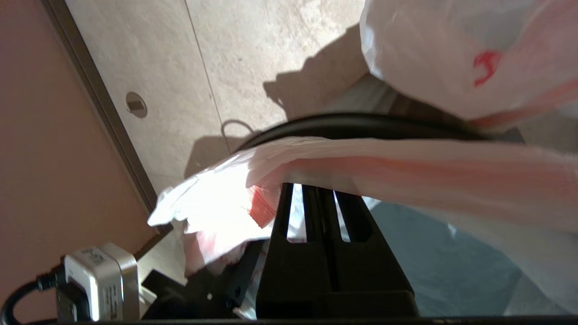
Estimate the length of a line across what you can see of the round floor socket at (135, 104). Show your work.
Real size ≈ 5.8 cm
Edges: (129, 92), (142, 117)
Apparent size = √((142 − 129)² + (117 − 92)²) = 28 px
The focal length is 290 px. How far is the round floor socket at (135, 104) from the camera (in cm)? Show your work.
Distance from the camera = focal length × real size / apparent size = 290 × 5.8 / 28 = 60.1 cm
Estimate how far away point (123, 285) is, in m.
0.166
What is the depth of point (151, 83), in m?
0.570
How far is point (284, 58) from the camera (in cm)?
42.0
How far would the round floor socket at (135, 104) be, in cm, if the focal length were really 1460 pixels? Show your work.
Distance from the camera = focal length × real size / apparent size = 1460 × 5.8 / 28 = 302.4 cm
